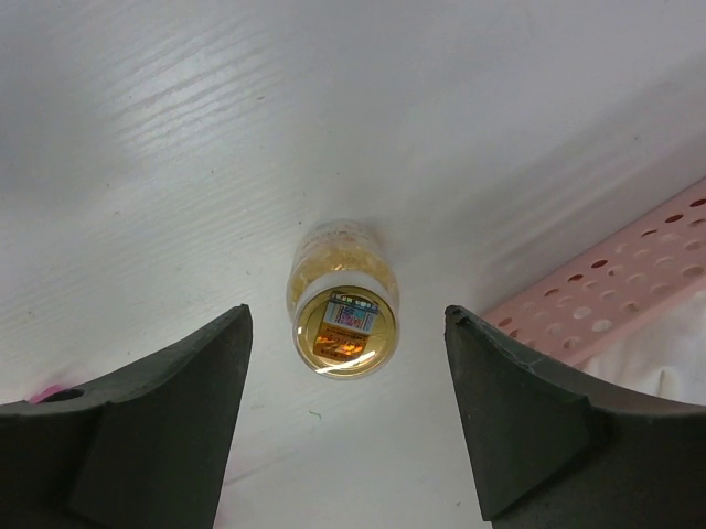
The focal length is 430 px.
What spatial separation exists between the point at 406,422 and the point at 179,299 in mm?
162

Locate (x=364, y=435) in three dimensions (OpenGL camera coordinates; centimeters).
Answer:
(0.8, -11.2, -28.2)

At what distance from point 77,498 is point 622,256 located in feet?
0.805

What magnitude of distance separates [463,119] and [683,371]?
6.32 inches

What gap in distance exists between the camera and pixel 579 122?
23.2 centimetres

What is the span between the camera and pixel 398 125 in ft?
0.745

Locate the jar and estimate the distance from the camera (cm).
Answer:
[346, 320], 15.4 cm

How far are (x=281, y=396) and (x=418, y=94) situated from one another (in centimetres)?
19.4

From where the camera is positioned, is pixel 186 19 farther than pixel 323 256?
Yes

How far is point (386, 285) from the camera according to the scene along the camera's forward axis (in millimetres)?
167

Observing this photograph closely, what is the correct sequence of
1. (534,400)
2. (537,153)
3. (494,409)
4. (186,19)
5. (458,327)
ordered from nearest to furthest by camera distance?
1. (534,400)
2. (494,409)
3. (458,327)
4. (186,19)
5. (537,153)

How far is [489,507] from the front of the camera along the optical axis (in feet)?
0.337

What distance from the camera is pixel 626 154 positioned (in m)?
0.239

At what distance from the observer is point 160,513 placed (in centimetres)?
8.2

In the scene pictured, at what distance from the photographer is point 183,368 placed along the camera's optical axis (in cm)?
9.1

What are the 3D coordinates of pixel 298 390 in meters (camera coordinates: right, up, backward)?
(-0.034, -0.078, -0.269)

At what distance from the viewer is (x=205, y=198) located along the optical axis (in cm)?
23.2

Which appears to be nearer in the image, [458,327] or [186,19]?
[458,327]
